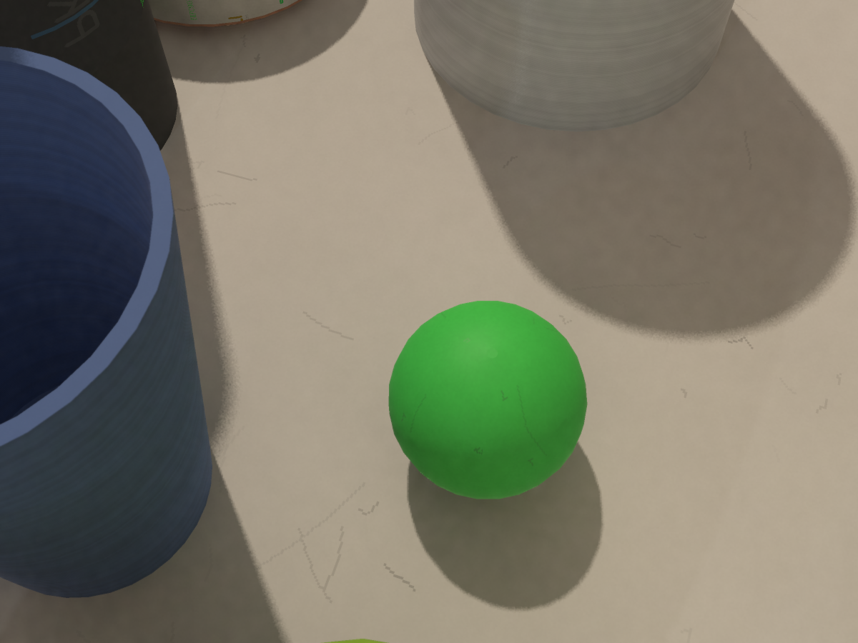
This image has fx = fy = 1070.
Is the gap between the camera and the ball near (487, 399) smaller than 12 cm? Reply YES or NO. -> NO
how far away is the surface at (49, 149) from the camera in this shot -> I'd say 19.1 cm.
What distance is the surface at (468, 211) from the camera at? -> That's 28.2 cm.
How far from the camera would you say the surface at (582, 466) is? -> 24.7 cm.
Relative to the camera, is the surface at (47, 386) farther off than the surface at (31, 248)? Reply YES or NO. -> YES
